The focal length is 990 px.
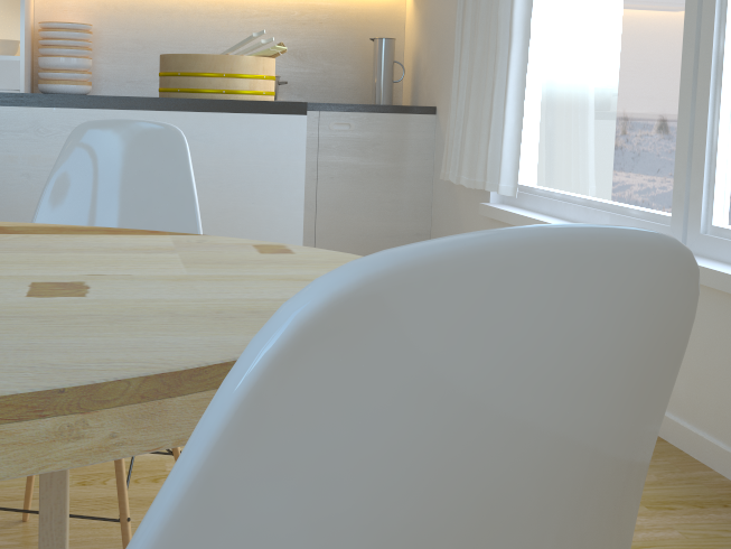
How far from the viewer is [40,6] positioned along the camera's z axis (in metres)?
4.93

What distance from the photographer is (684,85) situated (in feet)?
9.79

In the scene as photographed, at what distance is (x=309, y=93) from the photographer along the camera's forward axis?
5.37 metres

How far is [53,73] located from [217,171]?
2.22m

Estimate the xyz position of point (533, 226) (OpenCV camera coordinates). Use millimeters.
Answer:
(68, -20, 408)

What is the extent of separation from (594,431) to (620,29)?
3154 millimetres

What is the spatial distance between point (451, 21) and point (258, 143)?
2.08m

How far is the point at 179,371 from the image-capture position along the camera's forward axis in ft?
2.68

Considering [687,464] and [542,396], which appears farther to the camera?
[687,464]

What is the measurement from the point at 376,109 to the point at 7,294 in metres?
3.91

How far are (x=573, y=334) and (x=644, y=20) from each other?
305cm

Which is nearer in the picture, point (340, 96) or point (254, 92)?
point (254, 92)

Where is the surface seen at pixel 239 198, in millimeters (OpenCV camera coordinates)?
(-382, -228, 2971)

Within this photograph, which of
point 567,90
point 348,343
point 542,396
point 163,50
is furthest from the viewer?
point 163,50

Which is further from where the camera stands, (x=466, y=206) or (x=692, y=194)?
(x=466, y=206)

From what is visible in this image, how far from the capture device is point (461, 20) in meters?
4.42

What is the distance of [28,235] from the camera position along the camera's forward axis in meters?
1.52

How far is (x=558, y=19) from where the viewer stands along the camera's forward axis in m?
3.84

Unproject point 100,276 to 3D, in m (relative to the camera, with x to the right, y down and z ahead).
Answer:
(-0.33, 0.00, 1.21)

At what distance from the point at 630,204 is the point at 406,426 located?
311cm

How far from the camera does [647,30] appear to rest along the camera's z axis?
323cm

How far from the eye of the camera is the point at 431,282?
37 centimetres

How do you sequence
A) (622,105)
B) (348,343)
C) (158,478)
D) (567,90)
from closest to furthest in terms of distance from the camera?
1. (348,343)
2. (158,478)
3. (622,105)
4. (567,90)
